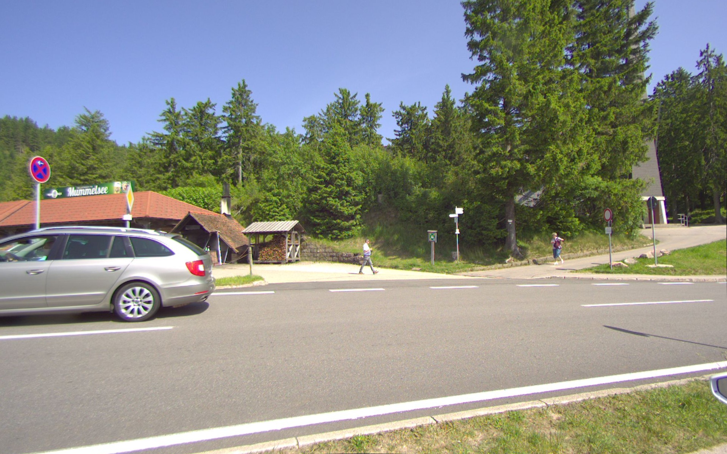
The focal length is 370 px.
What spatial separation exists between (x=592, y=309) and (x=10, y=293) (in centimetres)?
983

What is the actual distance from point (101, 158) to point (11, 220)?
35.6 meters

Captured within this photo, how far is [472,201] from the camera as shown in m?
26.9

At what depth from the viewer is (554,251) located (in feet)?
68.0

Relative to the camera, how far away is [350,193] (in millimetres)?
29383

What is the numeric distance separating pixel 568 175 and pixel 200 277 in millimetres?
21357

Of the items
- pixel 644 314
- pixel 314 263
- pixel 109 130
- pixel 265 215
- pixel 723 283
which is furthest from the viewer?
pixel 109 130

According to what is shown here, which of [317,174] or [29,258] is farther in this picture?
[317,174]

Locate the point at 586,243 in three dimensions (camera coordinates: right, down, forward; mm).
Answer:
(14039, 863, 23753)

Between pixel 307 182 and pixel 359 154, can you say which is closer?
pixel 307 182

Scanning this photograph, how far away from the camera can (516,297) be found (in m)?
8.61

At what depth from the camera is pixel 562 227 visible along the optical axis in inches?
943

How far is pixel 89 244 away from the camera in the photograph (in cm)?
620

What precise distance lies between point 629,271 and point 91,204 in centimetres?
3646

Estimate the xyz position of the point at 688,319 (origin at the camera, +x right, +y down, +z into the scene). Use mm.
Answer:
(5726, 1527, 6620)

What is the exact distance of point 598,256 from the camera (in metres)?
21.1

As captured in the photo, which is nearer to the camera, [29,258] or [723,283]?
[29,258]

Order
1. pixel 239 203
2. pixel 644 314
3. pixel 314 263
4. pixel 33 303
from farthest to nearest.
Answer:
pixel 239 203 → pixel 314 263 → pixel 644 314 → pixel 33 303

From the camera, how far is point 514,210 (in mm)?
22178

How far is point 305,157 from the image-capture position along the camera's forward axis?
1356 inches

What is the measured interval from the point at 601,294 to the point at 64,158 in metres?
69.8

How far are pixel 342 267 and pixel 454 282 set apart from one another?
1075cm

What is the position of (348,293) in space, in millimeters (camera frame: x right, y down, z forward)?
(-419, 1480, 8986)
